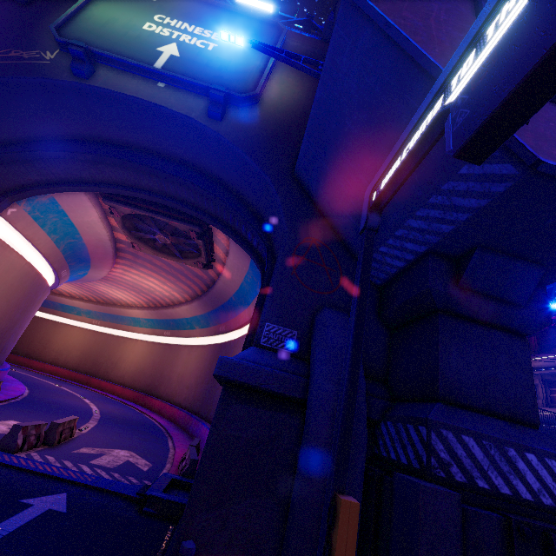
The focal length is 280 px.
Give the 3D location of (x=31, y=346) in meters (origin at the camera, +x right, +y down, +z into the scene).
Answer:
(-39.06, 10.82, 44.09)

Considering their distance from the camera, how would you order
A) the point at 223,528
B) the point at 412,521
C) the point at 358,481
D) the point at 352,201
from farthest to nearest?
the point at 352,201
the point at 223,528
the point at 358,481
the point at 412,521

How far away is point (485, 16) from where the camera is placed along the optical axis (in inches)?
109

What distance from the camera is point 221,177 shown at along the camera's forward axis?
39.5 ft

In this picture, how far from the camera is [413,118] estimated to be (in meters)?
3.92

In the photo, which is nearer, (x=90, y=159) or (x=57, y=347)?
(x=90, y=159)

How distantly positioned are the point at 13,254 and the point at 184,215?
9.98 metres

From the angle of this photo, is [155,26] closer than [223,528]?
No

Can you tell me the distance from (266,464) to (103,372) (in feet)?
141

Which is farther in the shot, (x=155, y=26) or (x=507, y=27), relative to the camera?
(x=155, y=26)

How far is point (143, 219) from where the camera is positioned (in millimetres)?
15820

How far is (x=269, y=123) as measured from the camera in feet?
35.1

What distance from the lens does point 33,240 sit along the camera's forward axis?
16109 millimetres

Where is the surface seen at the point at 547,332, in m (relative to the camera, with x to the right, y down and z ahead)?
(26.11, 5.26, 26.91)

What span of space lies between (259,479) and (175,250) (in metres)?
15.6

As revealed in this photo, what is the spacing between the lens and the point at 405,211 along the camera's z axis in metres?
6.43

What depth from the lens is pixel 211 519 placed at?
5426mm

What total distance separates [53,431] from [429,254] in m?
14.9

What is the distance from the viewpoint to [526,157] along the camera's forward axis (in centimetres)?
409

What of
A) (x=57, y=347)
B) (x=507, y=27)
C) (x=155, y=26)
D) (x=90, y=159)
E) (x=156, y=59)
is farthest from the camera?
(x=57, y=347)

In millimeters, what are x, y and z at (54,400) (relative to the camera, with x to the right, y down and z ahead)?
(-17364, 9474, 21578)

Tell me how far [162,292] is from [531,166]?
32.1 meters

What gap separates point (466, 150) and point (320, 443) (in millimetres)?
5022
